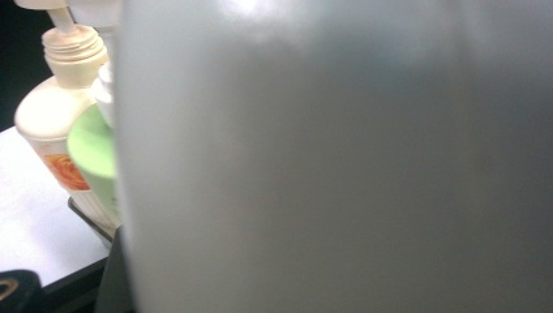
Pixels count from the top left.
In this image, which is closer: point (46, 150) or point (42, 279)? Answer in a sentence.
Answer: Looking at point (46, 150) and point (42, 279), the camera sits closer to point (46, 150).
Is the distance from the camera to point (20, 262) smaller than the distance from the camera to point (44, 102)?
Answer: no
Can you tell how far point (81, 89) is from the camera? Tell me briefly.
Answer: The depth at point (81, 89) is 0.175 meters.
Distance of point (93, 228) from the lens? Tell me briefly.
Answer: The range from the camera to point (93, 228) is 0.232 meters.
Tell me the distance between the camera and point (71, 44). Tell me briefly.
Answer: Point (71, 44) has a depth from the camera of 0.167 meters.
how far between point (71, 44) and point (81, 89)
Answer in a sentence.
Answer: The actual distance between point (71, 44) and point (81, 89) is close to 0.026 meters.
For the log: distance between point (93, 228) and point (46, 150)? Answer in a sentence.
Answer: Measured point to point, point (93, 228) and point (46, 150) are 0.086 meters apart.
